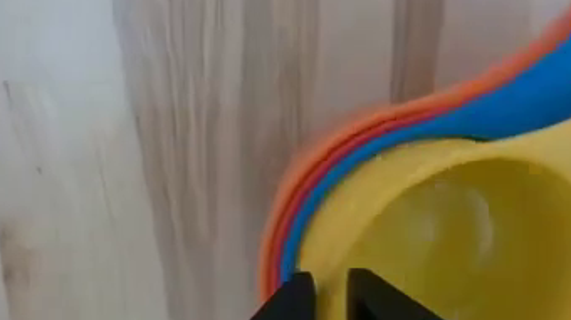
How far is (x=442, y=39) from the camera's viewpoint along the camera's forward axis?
179 millimetres

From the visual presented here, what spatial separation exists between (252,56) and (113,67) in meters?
0.044

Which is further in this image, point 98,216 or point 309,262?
point 98,216

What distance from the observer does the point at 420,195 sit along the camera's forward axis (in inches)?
5.18

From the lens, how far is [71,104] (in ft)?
0.563

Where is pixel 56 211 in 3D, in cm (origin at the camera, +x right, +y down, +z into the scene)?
(-7.6, 1.7, 17.8)

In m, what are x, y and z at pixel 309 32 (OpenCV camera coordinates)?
(0.008, -0.040, 0.175)

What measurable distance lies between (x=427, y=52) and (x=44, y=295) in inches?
6.01

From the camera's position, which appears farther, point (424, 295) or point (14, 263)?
point (14, 263)

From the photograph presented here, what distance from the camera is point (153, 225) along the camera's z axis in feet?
0.597

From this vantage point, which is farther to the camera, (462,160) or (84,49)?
(84,49)

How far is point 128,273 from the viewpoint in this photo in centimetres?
18.4

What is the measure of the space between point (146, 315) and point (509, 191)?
127 mm

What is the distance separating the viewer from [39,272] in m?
0.181

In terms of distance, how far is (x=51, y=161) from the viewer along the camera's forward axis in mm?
174

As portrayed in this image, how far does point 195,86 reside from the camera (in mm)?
174

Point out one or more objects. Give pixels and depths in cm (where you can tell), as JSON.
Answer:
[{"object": "yellow cup", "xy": [476, 270], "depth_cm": 13.8}, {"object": "orange cup", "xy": [309, 166]}]
